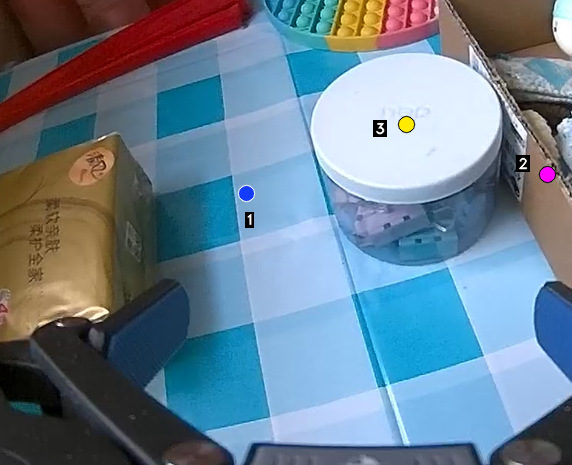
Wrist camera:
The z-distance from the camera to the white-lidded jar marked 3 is 11 inches.
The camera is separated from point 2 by 10 inches.
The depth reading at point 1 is 15 inches.
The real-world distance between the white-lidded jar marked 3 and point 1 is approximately 5 inches.
